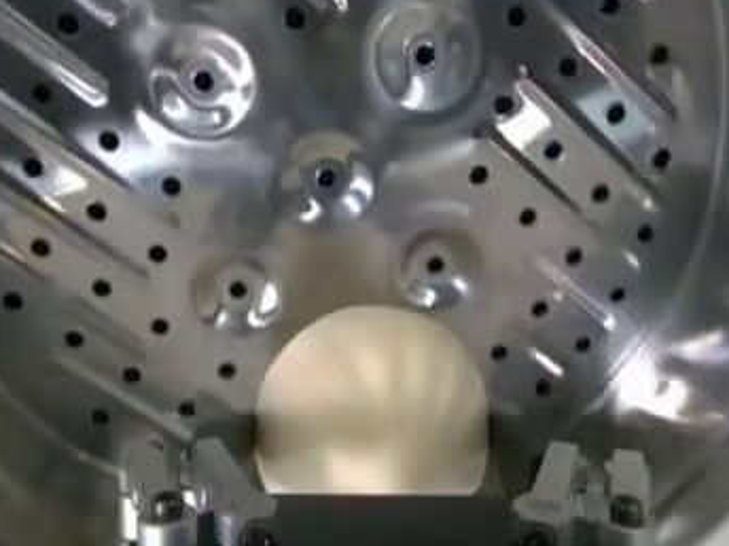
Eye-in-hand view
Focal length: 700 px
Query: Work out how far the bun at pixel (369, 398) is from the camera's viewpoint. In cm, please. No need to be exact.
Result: The distance from the camera to the bun at pixel (369, 398) is 23 cm.
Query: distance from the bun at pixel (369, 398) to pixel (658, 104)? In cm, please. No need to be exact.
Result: The Euclidean distance from the bun at pixel (369, 398) to pixel (658, 104) measures 14 cm.
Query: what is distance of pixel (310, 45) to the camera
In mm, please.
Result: From the lens, pixel (310, 45) is about 224 mm away.
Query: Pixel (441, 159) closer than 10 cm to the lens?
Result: no
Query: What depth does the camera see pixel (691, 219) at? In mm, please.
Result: The distance from the camera to pixel (691, 219) is 256 mm.
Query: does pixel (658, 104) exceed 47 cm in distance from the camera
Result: no
